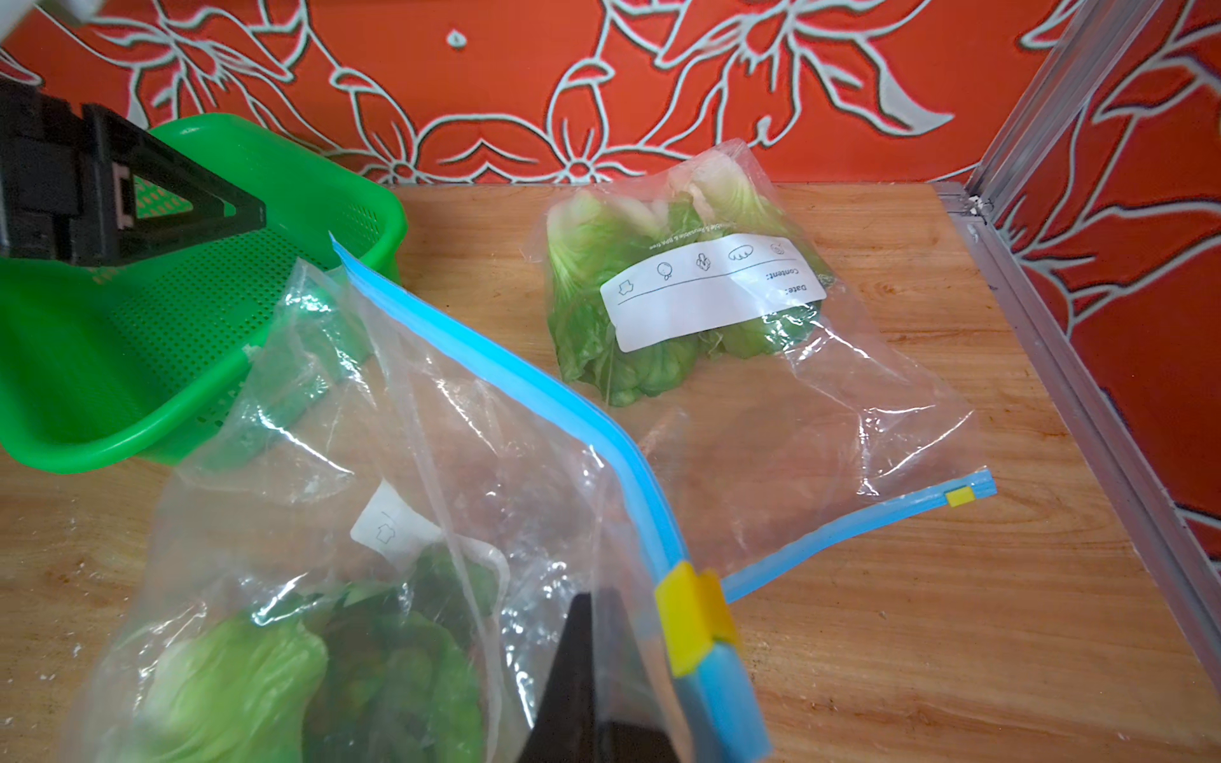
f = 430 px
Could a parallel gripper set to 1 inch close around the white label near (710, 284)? No.
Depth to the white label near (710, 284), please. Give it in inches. Its depth is about 11.0 inches.
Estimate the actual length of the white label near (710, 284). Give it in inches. Maybe 5.5 inches.
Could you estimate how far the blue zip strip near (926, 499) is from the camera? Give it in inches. About 10.5 inches from the camera.
